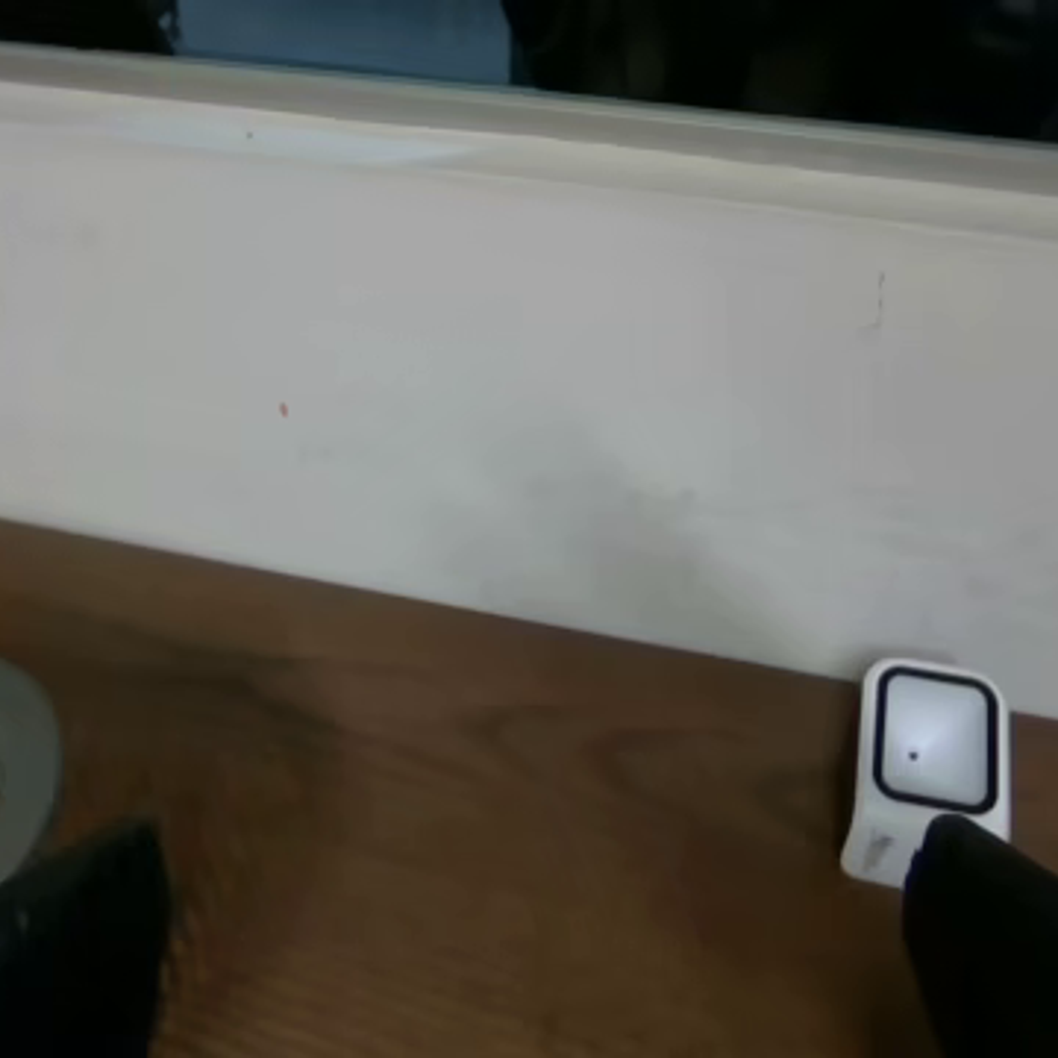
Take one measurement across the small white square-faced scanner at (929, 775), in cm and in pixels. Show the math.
Real size ≈ 8.8 cm
Edges: (859, 767), (1010, 786)
Apparent size = √((1010 - 859)² + (786 - 767)²) = 152 px
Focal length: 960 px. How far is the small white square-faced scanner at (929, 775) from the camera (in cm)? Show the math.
Distance = focal length · real size / apparent size = 960 · 8.8 / 152 = 55.6 cm
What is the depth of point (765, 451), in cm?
58.1
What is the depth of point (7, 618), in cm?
74.2
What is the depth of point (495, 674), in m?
0.711
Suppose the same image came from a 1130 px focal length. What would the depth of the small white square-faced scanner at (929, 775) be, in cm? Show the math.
Distance = focal length · real size / apparent size = 1130 · 8.8 / 152 = 65.4 cm
